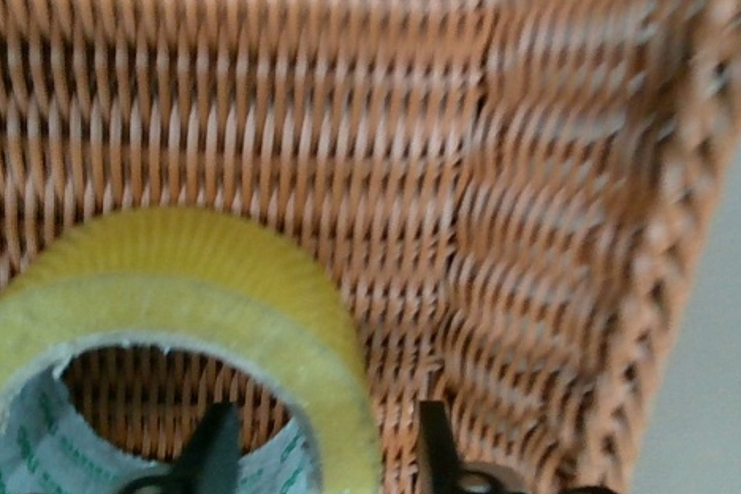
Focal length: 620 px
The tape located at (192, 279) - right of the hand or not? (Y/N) N
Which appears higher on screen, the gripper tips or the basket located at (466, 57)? the basket located at (466, 57)
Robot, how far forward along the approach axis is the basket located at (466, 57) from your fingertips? roughly 0.016 meters
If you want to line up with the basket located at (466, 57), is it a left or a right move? right
